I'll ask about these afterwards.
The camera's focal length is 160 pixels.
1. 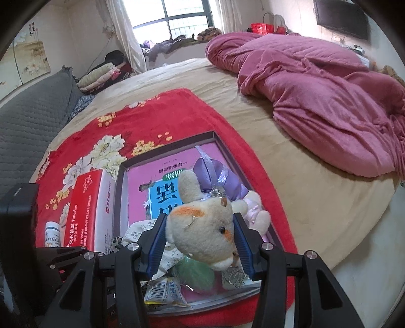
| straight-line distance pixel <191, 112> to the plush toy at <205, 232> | 43.4 cm. |
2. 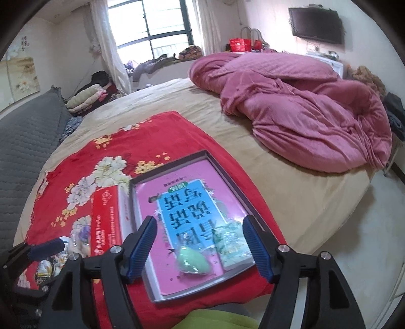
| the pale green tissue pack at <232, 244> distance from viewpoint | 22.6 cm. |
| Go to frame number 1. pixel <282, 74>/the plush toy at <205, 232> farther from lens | Pixel <282, 74>. |
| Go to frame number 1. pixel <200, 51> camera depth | 212.2 cm. |
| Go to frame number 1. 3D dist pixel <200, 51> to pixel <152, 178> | 289.6 cm. |
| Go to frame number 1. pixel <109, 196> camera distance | 23.7 cm. |
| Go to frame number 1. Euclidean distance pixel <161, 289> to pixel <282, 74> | 50.1 cm. |
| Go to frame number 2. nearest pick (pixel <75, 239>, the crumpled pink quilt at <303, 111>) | Pixel <75, 239>. |
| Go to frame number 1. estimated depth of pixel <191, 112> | 45.8 cm. |
